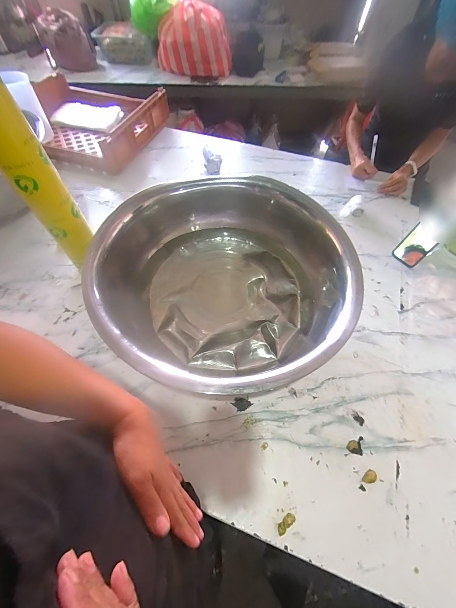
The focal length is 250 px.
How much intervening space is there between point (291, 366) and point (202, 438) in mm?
235

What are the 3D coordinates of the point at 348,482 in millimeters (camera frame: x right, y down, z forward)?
(223, 331, 462)

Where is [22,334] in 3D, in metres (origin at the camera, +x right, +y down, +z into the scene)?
(-0.232, 0.035, 0.281)

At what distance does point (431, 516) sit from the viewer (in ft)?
1.447

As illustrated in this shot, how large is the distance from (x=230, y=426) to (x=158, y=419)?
5.84 inches

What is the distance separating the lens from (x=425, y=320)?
0.649 metres

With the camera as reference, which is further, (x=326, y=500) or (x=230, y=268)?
(x=230, y=268)

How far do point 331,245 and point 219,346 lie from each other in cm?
36.6

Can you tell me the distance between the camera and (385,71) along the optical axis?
95.1 centimetres

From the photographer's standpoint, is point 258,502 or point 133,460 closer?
point 133,460

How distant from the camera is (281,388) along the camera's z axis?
54.6 cm

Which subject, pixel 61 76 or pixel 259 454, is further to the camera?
pixel 61 76

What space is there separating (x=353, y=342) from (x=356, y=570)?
1.338 feet

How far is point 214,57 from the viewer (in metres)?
1.631

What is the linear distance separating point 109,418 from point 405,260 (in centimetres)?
85.8

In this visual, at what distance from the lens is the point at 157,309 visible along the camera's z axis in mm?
612

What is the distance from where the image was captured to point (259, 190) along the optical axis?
0.660 metres

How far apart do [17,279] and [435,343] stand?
113.6 cm

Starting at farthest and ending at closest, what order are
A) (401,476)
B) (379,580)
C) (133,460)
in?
(401,476) > (379,580) > (133,460)

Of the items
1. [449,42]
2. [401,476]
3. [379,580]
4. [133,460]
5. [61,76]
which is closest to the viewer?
[133,460]

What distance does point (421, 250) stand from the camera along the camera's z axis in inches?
28.21

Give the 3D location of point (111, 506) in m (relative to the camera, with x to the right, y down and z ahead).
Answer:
(-0.104, 0.182, 0.223)

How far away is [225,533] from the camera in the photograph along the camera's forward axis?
0.912 metres
